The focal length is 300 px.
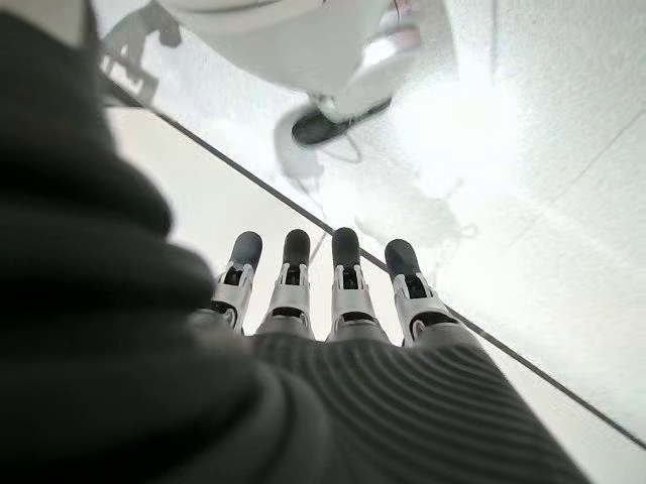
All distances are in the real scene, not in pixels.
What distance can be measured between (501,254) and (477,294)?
97 mm

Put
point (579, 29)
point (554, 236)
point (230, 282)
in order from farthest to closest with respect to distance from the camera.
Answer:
1. point (554, 236)
2. point (579, 29)
3. point (230, 282)

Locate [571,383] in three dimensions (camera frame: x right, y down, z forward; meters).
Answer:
(0.603, 0.310, 0.643)

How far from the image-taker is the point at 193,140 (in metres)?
0.619

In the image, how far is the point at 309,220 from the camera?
1.886 ft

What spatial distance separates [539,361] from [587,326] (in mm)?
120

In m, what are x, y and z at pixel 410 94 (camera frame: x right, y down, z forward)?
(0.204, -0.268, 0.539)

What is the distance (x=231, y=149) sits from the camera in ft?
2.165

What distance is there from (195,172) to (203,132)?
8.52 inches

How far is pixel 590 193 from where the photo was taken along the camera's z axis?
0.516 m

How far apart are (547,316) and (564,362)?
4.90 inches

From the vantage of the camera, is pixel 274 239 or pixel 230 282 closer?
pixel 230 282

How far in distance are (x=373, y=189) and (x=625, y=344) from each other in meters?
0.597

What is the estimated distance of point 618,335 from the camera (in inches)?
22.90

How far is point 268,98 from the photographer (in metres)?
0.607

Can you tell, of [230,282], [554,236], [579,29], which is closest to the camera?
[230,282]

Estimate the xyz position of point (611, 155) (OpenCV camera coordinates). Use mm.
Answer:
(526, -146, 489)

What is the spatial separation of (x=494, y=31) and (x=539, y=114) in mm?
155

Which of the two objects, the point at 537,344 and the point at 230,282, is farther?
the point at 537,344

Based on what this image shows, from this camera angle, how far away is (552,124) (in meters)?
0.498

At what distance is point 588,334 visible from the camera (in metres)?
0.599

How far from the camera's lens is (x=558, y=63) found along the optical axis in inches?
18.34
